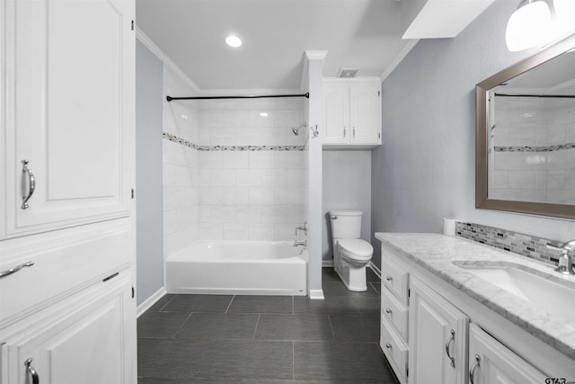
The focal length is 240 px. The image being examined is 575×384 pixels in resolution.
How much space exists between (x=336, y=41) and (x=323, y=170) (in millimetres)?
1625

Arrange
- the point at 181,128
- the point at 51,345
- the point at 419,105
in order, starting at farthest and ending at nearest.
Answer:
1. the point at 181,128
2. the point at 419,105
3. the point at 51,345

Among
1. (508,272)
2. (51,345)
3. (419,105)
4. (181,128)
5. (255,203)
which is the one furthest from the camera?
(255,203)

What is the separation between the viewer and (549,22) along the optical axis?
40.1 inches

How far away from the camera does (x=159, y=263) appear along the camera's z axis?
2453mm

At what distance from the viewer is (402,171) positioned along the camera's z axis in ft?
8.10

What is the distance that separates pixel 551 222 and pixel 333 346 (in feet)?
4.72

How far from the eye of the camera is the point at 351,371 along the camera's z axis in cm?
148

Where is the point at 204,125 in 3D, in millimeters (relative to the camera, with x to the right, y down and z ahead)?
(-1180, -944, 3383)

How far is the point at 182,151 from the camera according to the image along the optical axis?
2.90 m

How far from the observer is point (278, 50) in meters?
2.35

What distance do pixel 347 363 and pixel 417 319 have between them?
68 centimetres

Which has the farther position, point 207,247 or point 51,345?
point 207,247

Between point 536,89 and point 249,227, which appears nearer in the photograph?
point 536,89

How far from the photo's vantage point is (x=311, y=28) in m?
2.02

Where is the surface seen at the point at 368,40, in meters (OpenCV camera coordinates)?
(0.75, -1.39, 2.19)

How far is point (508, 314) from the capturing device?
0.61 meters

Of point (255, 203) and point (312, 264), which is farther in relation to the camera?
point (255, 203)

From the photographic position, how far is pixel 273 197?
340cm

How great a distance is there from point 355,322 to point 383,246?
0.87 meters

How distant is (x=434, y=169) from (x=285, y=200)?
194cm

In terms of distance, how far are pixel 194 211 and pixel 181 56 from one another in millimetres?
1851

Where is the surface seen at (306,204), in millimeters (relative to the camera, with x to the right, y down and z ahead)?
(213, 139, 2625)
